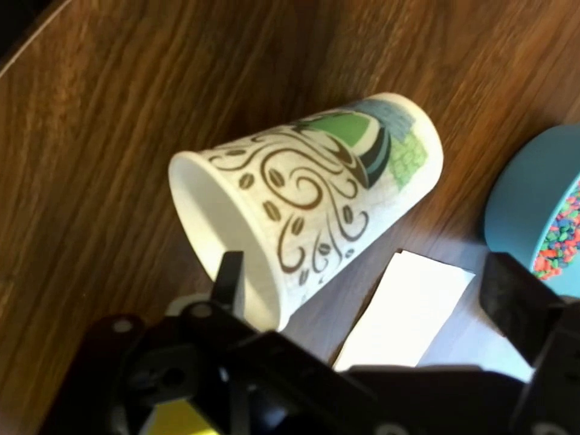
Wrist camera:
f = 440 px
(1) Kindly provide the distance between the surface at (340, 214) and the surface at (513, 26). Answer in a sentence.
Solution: A string stretched from the surface at (340, 214) to the surface at (513, 26) would measure 21.2 centimeters.
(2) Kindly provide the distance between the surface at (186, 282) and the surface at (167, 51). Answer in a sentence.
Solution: A string stretched from the surface at (186, 282) to the surface at (167, 51) would measure 12.4 centimeters.
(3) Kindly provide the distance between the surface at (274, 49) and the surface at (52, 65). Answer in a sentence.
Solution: A string stretched from the surface at (274, 49) to the surface at (52, 65) would measure 9.8 centimeters.
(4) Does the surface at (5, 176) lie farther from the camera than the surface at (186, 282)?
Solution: No
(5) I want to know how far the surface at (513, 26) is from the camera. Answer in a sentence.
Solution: The camera sees the surface at (513, 26) at a depth of 29.3 centimeters.
